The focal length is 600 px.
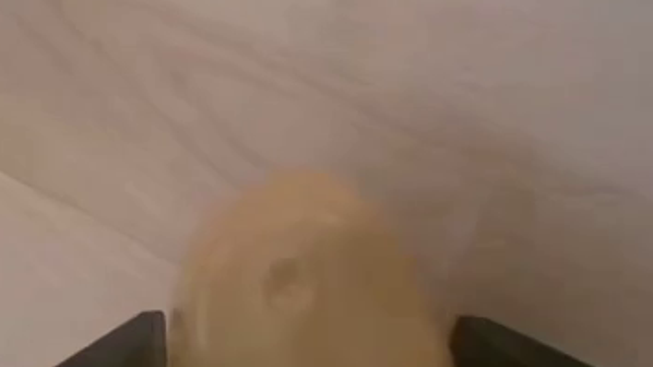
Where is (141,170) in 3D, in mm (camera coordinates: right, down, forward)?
(-36, -3, 115)

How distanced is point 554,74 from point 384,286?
4.4cm

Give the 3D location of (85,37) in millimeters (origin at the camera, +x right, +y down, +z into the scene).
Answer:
(-47, -28, 115)

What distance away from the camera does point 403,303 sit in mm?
104

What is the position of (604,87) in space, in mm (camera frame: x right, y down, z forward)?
(44, -15, 101)

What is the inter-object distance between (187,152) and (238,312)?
0.110 feet

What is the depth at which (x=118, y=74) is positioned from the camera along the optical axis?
11.4 cm

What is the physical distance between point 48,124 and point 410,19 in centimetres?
7.3

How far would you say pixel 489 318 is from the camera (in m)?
0.106

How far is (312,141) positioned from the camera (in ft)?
0.358

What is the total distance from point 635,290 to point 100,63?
10.4cm

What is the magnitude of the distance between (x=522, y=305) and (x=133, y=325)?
0.065m

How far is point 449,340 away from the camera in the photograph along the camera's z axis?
0.349 ft

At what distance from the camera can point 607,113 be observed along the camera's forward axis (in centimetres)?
10.1

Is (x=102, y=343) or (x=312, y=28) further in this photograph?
(x=312, y=28)

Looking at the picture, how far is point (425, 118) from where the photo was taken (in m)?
0.106

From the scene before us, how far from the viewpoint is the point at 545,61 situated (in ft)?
0.337

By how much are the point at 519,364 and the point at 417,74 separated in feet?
0.163

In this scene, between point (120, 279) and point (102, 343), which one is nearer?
point (102, 343)

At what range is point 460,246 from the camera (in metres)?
0.106
